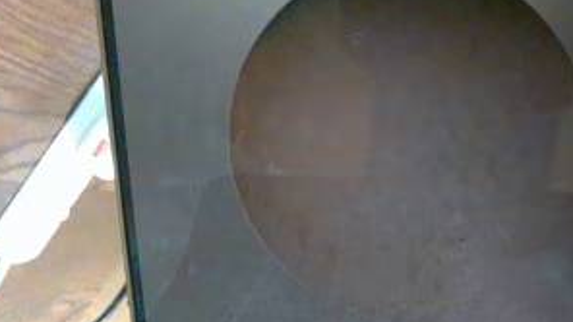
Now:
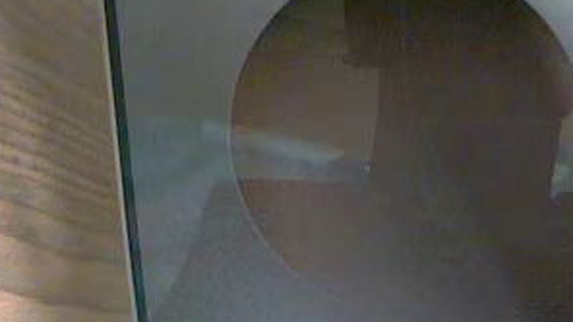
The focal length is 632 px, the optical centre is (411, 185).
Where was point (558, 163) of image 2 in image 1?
moved
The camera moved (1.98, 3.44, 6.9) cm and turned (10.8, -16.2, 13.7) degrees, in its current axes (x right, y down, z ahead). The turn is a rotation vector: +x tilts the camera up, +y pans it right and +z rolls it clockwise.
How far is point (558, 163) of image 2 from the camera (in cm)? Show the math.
Same point in image 1: it moved, so can't triangulate
Depth ≈ 8.1 cm
